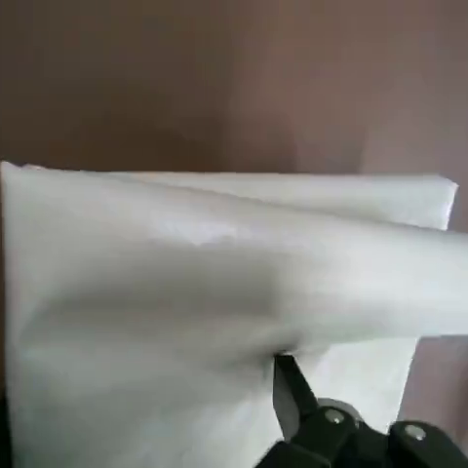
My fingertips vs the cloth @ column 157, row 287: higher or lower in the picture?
lower

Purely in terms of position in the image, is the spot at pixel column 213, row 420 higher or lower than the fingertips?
lower

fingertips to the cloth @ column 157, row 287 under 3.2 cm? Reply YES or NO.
NO

